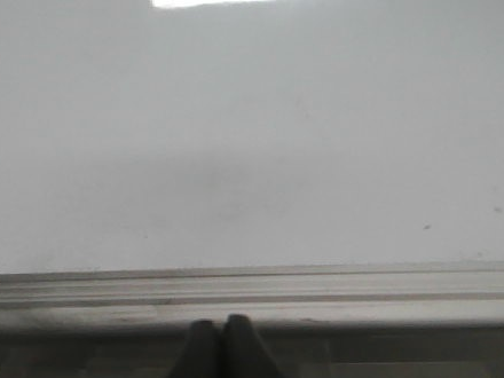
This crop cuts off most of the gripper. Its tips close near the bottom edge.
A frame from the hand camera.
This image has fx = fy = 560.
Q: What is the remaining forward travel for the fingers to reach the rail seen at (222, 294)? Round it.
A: about 2in
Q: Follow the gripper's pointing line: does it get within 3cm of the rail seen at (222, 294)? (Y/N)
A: Y
